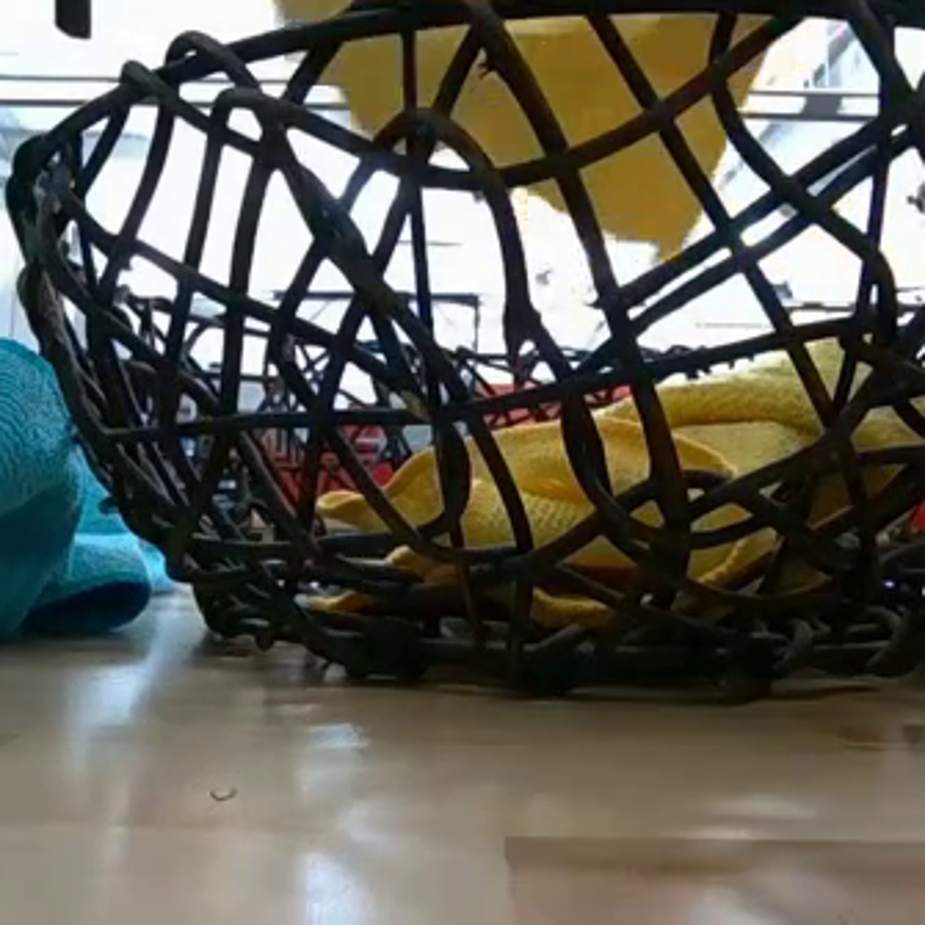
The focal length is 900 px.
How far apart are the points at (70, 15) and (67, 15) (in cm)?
0.2
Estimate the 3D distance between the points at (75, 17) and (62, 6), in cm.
0.9
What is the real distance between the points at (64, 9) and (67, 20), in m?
0.007
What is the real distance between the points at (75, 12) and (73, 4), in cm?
0.5
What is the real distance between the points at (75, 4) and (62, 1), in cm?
0.7
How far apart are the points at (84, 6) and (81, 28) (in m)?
0.015
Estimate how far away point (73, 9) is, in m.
0.522
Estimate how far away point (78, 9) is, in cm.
52.3
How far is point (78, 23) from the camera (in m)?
0.530
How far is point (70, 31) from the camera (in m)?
0.533
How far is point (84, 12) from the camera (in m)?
0.525
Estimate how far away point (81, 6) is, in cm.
52.2
